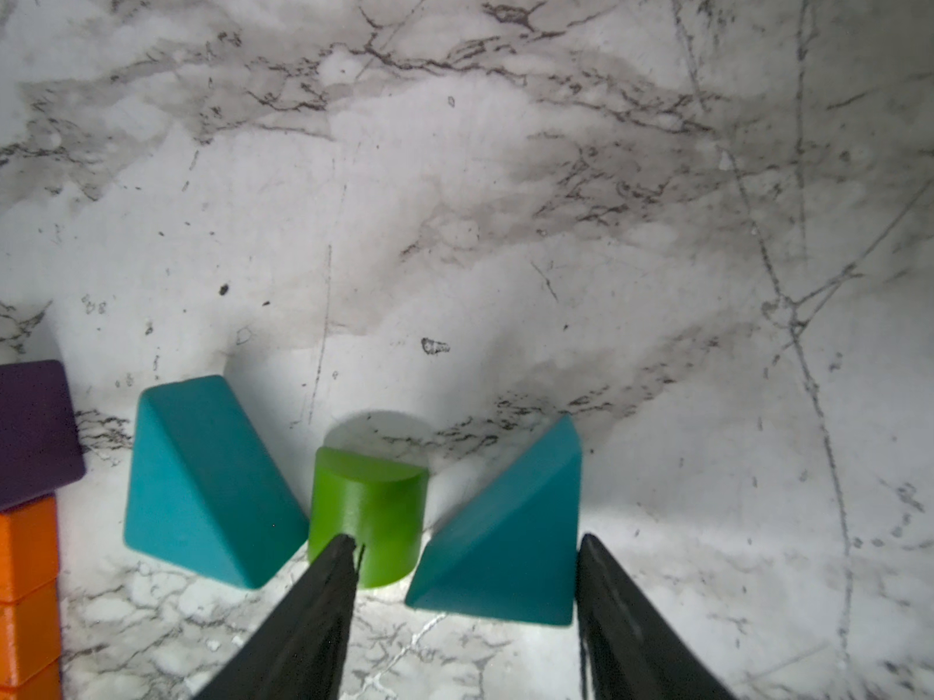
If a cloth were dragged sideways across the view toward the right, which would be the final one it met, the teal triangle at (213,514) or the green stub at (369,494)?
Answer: the green stub
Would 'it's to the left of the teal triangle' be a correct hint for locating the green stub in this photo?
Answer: no
